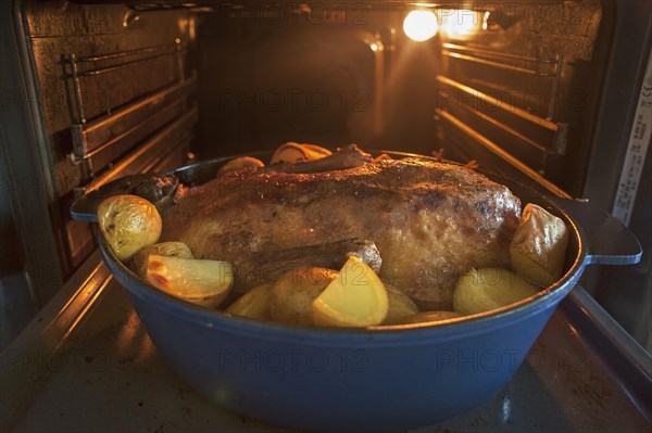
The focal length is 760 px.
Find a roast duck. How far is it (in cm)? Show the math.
Position in the image: (346, 220)
Edges: (137, 191), (515, 227)
Span in pixels = √((515 - 137)² + (227 - 191)²) = 380 px
Physical span ≈ 29.4 cm
Distance = focal length · physical span / span in pixels = 760 · 29.4 / 380 = 58.8 cm
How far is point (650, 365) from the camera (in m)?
0.590
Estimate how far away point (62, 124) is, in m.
0.689
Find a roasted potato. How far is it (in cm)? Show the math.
Position in the image: (190, 278)
Edges: (147, 269), (230, 287)
Span in pixels = √((230 - 147)² + (287 - 269)²) = 85 px
Physical span ≈ 6.0 cm
Distance = focal length · physical span / span in pixels = 760 · 6.0 / 85 = 53.6 cm
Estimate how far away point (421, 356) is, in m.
0.475
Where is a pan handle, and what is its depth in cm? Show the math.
Position in the image: (602, 234)
Edges: (554, 196), (636, 263)
Span in pixels = √((636 - 554)² + (263 - 196)²) = 106 px
Physical span ≈ 7.9 cm
Distance = focal length · physical span / span in pixels = 760 · 7.9 / 106 = 56.6 cm
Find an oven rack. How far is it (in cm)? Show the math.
Position in the image: (129, 115)
Edges: (70, 155), (186, 51)
Span in pixels = √((186 - 70)² + (155 - 51)²) = 156 px
Physical span ≈ 16.6 cm
Distance = focal length · physical span / span in pixels = 760 · 16.6 / 156 = 80.9 cm
